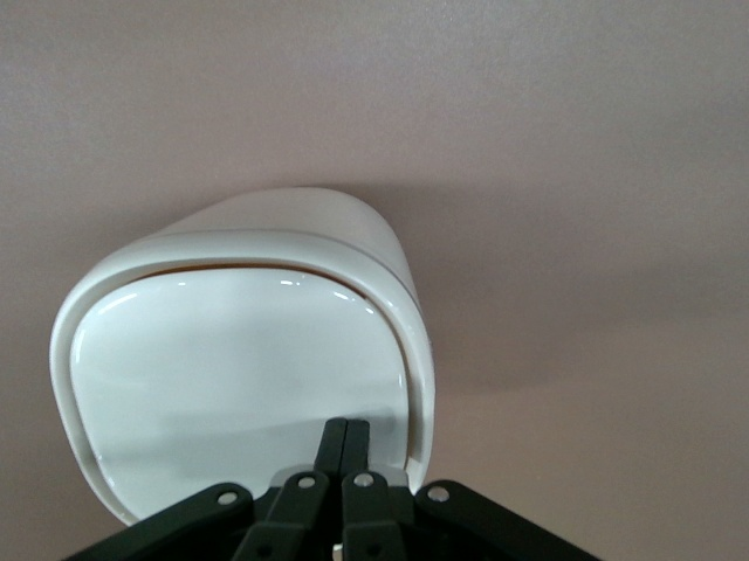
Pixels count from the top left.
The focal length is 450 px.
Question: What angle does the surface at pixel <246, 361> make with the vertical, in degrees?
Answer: About 89°.

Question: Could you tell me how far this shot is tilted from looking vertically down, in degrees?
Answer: About 21°.

